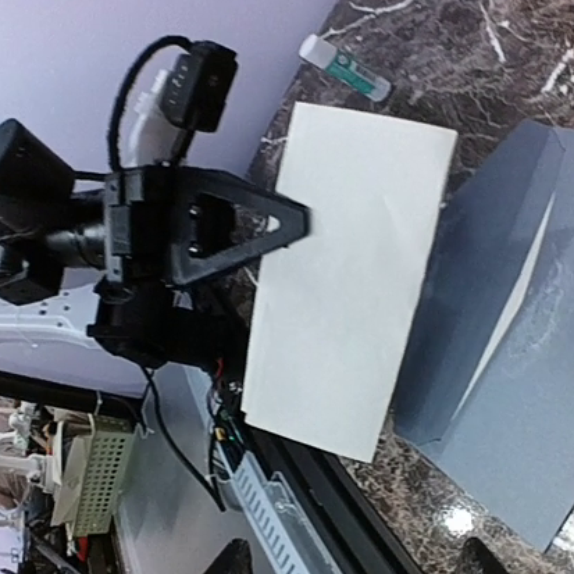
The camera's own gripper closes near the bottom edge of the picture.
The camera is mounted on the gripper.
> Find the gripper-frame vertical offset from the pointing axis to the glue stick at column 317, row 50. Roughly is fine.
Up 0.14 m.
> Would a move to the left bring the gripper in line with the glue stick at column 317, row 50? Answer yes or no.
Yes
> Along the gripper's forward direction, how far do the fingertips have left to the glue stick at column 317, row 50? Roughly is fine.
0.36 m.
